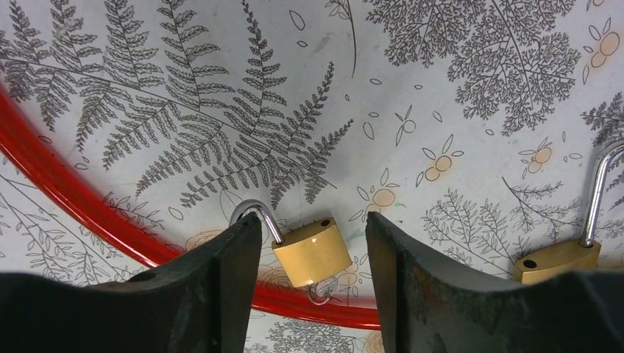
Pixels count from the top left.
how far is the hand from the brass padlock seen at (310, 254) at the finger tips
31 mm
